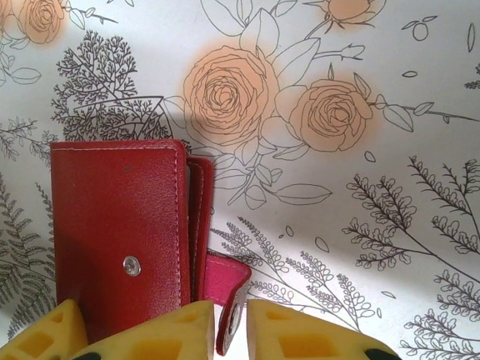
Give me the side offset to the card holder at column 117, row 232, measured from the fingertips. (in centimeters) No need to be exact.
left 5
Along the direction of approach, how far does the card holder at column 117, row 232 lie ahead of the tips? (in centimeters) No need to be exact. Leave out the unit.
5
